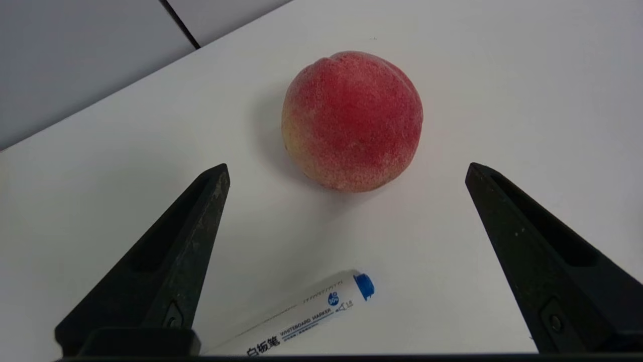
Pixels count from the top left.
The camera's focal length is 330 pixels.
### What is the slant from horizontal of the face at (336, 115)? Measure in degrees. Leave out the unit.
28

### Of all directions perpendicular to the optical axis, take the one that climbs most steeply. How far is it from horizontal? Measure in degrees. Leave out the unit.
11

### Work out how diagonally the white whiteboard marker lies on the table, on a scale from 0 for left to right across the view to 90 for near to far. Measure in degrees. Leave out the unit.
30

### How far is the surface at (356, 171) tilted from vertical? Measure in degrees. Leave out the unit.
32

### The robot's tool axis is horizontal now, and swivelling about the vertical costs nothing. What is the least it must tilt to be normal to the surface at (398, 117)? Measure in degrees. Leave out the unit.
48

